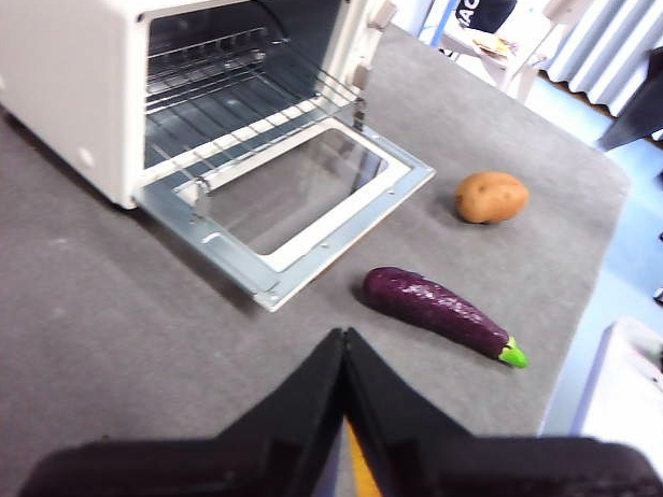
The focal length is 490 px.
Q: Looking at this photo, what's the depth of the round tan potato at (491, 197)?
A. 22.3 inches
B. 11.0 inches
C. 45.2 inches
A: A.
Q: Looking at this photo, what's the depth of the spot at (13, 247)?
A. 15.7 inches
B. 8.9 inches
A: A.
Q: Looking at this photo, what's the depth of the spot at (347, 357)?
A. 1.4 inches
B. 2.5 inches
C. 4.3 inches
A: C.
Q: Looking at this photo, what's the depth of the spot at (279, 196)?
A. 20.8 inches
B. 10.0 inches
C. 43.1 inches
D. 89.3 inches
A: A.
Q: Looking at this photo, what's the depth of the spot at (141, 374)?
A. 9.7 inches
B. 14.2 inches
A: B.
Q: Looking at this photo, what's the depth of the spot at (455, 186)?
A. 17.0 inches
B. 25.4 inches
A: B.
